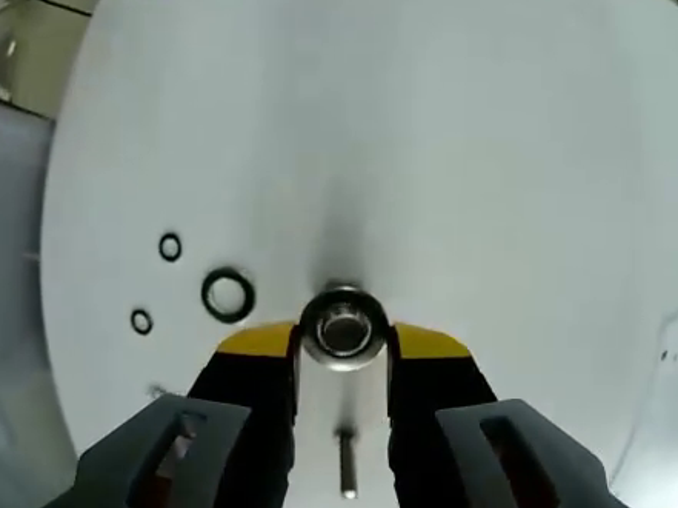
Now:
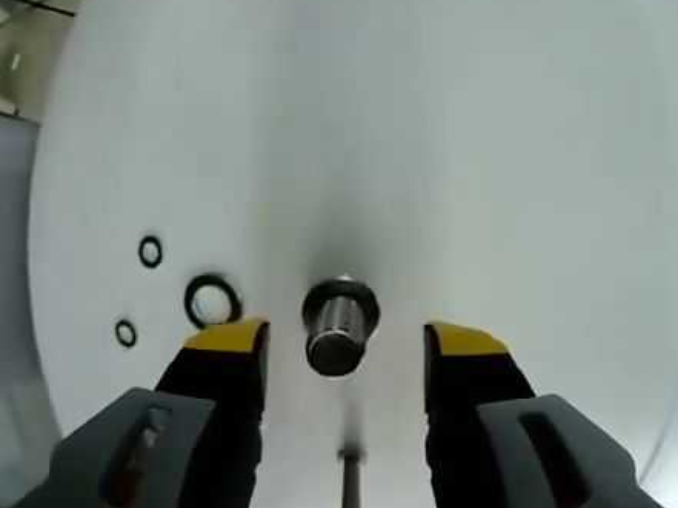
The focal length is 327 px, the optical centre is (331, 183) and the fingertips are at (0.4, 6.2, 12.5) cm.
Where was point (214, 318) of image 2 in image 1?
[229, 308]
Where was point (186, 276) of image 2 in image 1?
[204, 269]
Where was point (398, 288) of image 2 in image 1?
[390, 287]
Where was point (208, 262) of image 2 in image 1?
[224, 257]
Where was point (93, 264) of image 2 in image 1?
[110, 257]
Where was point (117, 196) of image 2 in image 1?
[135, 195]
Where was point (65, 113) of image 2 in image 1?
[82, 112]
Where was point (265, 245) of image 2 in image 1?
[275, 243]
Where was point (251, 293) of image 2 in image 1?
[263, 284]
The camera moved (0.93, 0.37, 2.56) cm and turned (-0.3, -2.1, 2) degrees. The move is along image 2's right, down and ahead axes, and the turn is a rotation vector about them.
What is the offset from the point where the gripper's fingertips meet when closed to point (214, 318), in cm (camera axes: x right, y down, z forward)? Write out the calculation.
Same point in image 1: (229, 308)
Lens distortion: too large to triangulate
Depth ≈ 15.3 cm
Right of the camera ≈ -6.1 cm
Down from the camera ≈ 7.1 cm
From the fingertips = (right, down, depth) - fingertips = (-6.1, 7.1, 15.3) - (0.4, 6.2, 12.5) = (-6.5, 0.9, 2.8) cm
Between the fingers? no
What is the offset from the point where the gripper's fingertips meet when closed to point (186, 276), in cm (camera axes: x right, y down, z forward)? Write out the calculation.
Same point in image 1: (204, 269)
Lens distortion: too large to triangulate
Depth ≈ 15.8 cm
Right of the camera ≈ -7.7 cm
Down from the camera ≈ 5.0 cm
From the fingertips = (right, down, depth) - fingertips = (-7.7, 5.0, 15.8) - (0.4, 6.2, 12.5) = (-8.1, -1.2, 3.3) cm
Between the fingers? no
